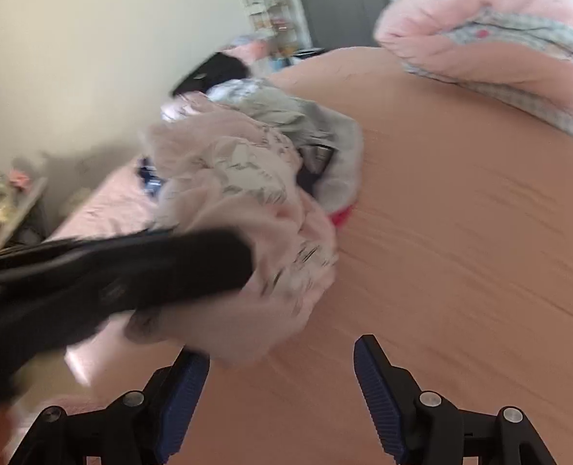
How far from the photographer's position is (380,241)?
1.038ft

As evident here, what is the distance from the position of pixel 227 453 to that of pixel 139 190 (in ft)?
1.705

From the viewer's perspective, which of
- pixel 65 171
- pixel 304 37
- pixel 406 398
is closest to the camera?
pixel 406 398

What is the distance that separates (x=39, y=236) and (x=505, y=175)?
5.464ft

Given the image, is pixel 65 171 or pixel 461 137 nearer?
pixel 461 137

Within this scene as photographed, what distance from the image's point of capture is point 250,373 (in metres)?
0.243

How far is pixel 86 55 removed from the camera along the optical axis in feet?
3.839

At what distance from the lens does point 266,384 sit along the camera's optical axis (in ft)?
0.764

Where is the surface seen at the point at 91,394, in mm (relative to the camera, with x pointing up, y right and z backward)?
(-176, -221, -248)

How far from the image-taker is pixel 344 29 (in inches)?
78.70

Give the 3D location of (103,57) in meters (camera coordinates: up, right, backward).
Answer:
(1.031, -1.013, -1.258)

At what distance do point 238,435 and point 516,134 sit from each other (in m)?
0.625

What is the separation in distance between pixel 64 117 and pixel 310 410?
1771 mm

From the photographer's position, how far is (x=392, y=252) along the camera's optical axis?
0.302 m

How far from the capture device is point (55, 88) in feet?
3.650

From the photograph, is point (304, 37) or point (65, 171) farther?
point (304, 37)

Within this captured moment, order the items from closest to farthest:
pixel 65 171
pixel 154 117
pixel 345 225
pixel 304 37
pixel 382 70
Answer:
pixel 345 225 < pixel 382 70 < pixel 65 171 < pixel 154 117 < pixel 304 37

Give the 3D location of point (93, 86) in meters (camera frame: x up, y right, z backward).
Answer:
(0.855, -1.064, -1.284)

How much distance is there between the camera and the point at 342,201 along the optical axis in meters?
0.358

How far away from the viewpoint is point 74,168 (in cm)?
136.4

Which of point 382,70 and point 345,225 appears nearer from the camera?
point 345,225

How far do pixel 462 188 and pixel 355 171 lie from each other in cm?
14.8

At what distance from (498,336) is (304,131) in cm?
34.1
